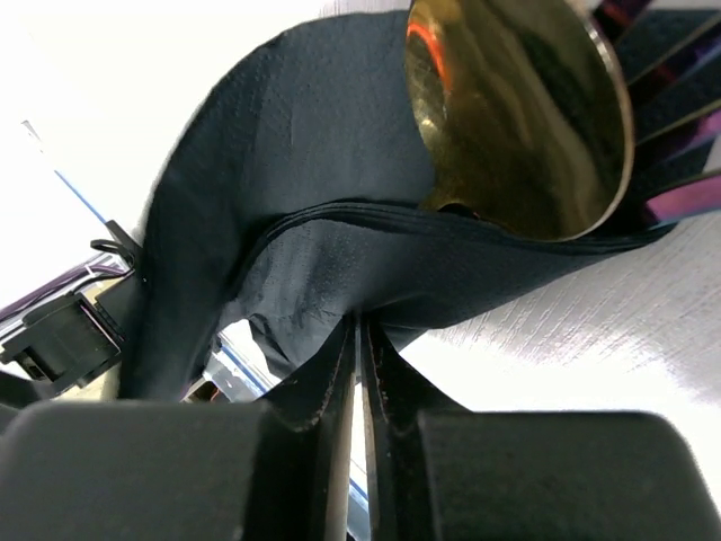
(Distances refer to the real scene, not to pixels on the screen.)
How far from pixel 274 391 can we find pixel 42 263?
81.5 centimetres

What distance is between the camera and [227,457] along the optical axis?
1.33 inches

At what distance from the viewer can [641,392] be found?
0.345 feet

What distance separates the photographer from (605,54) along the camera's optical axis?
2.53 inches

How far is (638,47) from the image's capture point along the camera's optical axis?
63 mm

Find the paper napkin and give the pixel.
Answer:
[304,145]

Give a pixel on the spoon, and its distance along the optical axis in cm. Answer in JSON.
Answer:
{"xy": [518, 114], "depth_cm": 7.8}

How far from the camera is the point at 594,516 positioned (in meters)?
0.028

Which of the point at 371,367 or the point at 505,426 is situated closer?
the point at 505,426

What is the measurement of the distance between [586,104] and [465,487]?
0.064 m

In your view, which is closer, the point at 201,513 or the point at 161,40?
the point at 201,513

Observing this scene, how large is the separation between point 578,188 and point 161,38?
0.560ft

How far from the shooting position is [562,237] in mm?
86

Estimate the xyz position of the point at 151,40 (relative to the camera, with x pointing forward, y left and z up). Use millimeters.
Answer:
(180, 86, 95)

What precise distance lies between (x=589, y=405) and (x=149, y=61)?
0.715 ft

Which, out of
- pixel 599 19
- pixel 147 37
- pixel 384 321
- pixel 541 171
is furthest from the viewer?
pixel 147 37

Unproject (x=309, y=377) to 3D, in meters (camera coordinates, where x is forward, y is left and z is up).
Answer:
(0.092, 0.011, -0.022)

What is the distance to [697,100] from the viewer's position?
62 millimetres

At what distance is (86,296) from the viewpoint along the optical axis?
44.8cm
